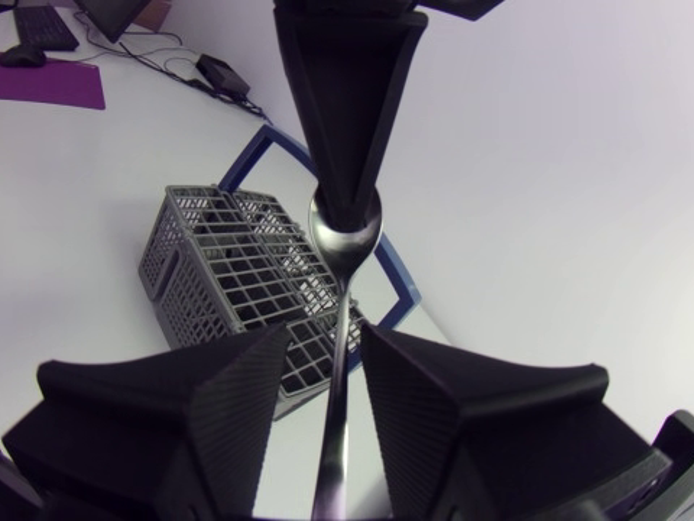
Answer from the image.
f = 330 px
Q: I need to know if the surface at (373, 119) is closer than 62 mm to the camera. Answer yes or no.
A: No.
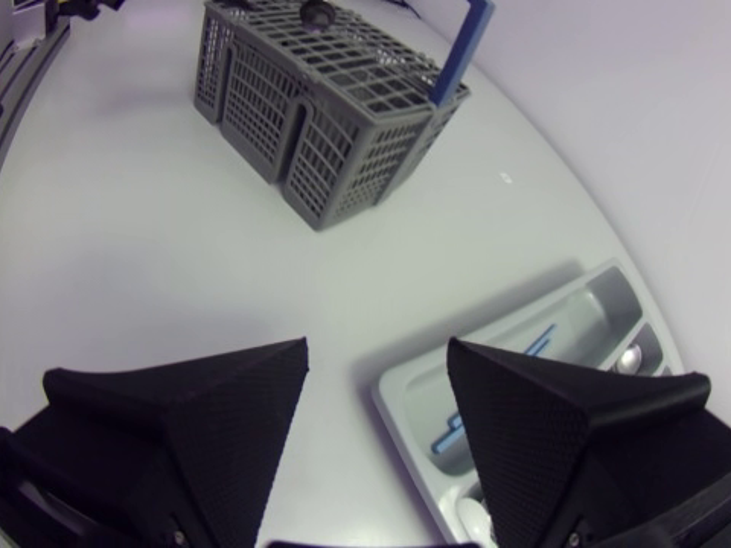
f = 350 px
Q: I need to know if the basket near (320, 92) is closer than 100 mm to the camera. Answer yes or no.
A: No.
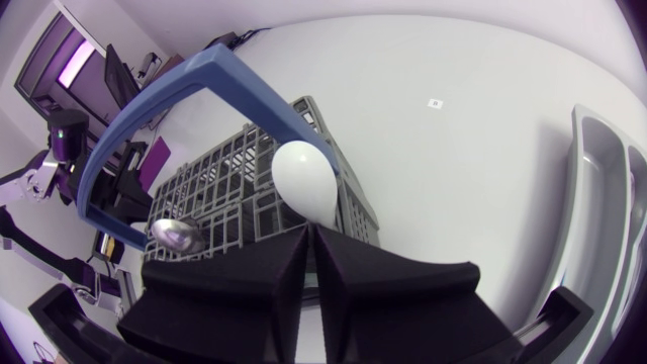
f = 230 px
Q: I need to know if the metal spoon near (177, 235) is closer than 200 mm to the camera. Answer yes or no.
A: Yes.
